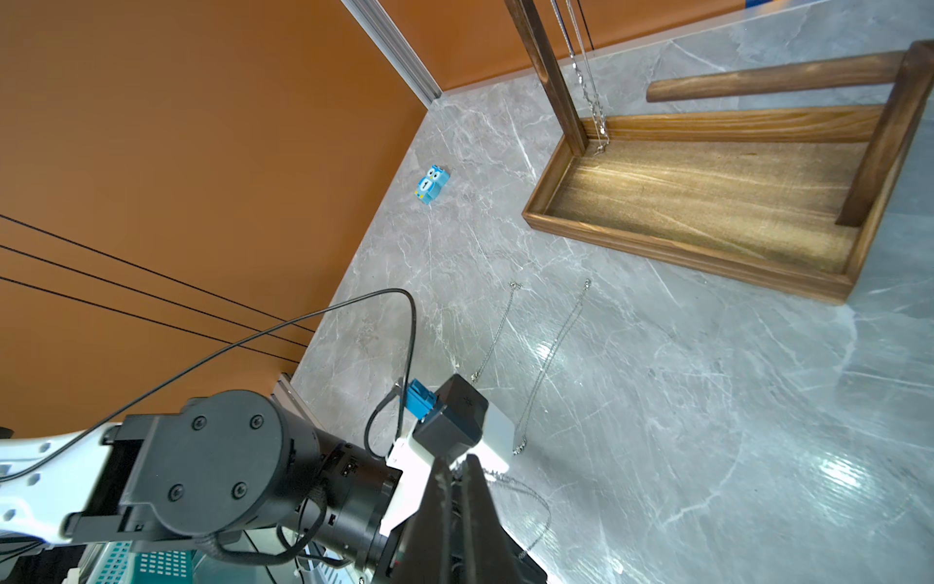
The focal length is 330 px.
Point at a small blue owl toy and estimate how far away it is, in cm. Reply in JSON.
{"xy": [436, 179], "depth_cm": 63.7}
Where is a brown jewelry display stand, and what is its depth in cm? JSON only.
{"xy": [750, 197], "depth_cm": 32.3}
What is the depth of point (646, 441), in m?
0.297
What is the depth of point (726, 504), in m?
0.253
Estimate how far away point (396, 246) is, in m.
0.663
